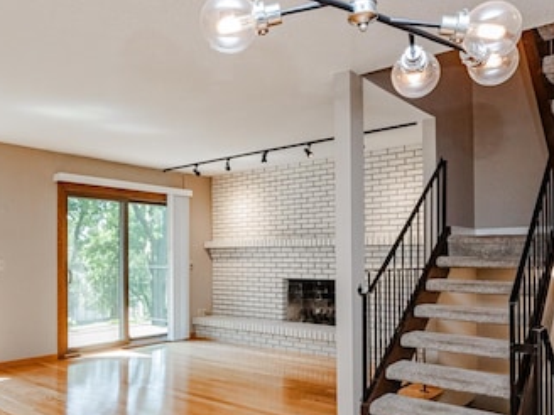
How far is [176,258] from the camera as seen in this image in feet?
24.8

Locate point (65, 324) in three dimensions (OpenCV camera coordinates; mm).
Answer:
(-2564, 1421, 6198)

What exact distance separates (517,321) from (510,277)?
1.72 m

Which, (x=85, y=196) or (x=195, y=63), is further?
(x=85, y=196)

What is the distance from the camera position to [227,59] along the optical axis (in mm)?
3568

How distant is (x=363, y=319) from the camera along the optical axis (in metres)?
3.75

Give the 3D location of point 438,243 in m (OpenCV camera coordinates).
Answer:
(1.42, 0.34, 4.82)

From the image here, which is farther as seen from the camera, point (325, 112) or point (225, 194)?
point (225, 194)

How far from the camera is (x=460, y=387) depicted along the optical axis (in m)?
3.49

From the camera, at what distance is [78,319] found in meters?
6.47

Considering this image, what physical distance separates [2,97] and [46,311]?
2867mm

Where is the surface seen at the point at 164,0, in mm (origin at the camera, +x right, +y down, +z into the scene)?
(-574, -1036, 2748)

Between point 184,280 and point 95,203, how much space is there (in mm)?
1700

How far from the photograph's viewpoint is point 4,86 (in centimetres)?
392

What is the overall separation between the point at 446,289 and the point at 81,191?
449cm

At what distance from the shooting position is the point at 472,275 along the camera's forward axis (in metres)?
5.15

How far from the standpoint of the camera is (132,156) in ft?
21.7

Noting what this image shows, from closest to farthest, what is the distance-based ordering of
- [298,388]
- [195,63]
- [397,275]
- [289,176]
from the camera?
[195,63] < [298,388] < [397,275] < [289,176]

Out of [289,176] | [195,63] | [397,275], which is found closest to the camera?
[195,63]

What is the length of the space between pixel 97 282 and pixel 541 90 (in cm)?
539

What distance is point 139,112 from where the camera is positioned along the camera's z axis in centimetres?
471

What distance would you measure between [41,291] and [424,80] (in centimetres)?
529

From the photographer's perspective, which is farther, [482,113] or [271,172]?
[271,172]
